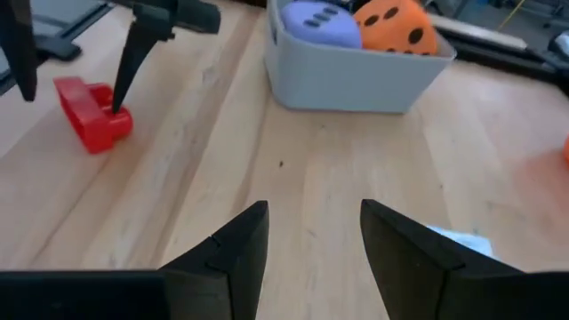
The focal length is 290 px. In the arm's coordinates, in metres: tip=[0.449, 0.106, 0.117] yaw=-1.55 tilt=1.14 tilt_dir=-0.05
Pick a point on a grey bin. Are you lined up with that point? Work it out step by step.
Grey bin: pixel (324, 76)
Where the gripper would land if lowered straight down: (273, 306)
Gap right in the picture ~ 0.036 m
Gap up in the picture ~ 0.198 m
Picture right, in the arm's axes = (cos(yaw), sin(yaw)) = (cos(-1.55), sin(-1.55)) = (0.021, -1.000)
Picture up, in the arm's axes = (-sin(yaw), cos(yaw)) = (1.000, 0.021)
Move = gap right * picture right + gap up * picture up = 0.036 * (0.021, -1.000) + 0.198 * (1.000, 0.021) = (0.199, -0.032) m
New position = tip + move = (0.449, 0.106) + (0.199, -0.032) = (0.648, 0.074) m
Distance to move = sqrt(0.199**2 + (-0.032)**2) = 0.202 m
Lined up (within 0.02 m)? 0.202 >= 0.02, so no
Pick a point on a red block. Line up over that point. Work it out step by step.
Red block: pixel (101, 127)
Where the gripper would land if lowered straight down: (273, 306)
Gap right in the picture ~ -0.142 m
Gap up in the picture ~ 0.108 m
Picture right, in the arm's axes = (cos(yaw), sin(yaw)) = (cos(-1.55), sin(-1.55)) = (0.021, -1.000)
Picture up, in the arm's axes = (-sin(yaw), cos(yaw)) = (1.000, 0.021)
Move = gap right * picture right + gap up * picture up = -0.142 * (0.021, -1.000) + 0.108 * (1.000, 0.021) = (0.105, 0.144) m
New position = tip + move = (0.449, 0.106) + (0.105, 0.144) = (0.554, 0.250) m
Distance to move = sqrt(0.105**2 + 0.144**2) = 0.178 m
Lined up already (within 0.02 m)? 0.178 >= 0.02, so no
